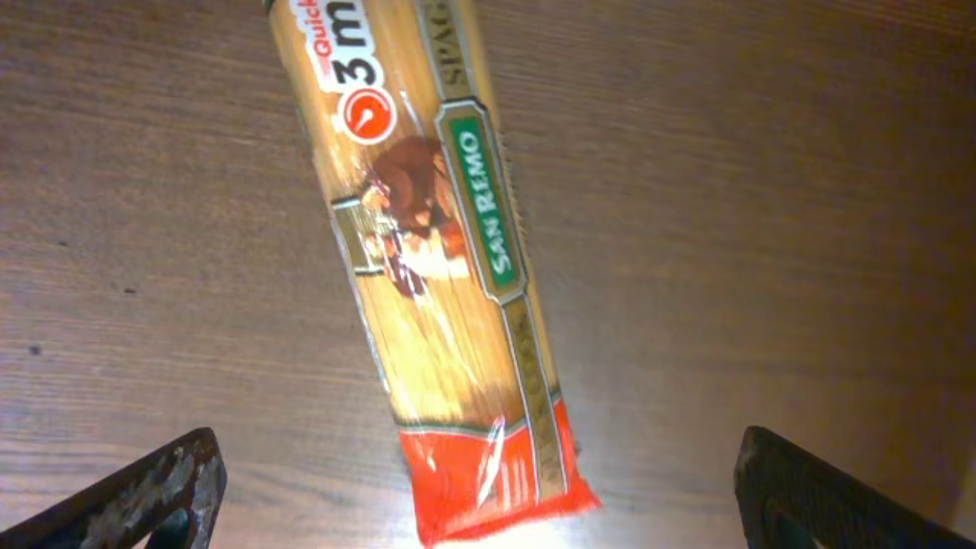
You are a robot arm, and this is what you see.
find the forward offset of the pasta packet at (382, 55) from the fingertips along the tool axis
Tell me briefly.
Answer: About 12 centimetres along the axis.
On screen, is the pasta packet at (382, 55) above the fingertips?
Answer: Yes.
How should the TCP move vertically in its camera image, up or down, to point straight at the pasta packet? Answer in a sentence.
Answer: Camera frame says up.
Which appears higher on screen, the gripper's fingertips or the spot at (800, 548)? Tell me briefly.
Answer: The gripper's fingertips are higher in the photo.
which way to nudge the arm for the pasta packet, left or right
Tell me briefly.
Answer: Confirmed: left.
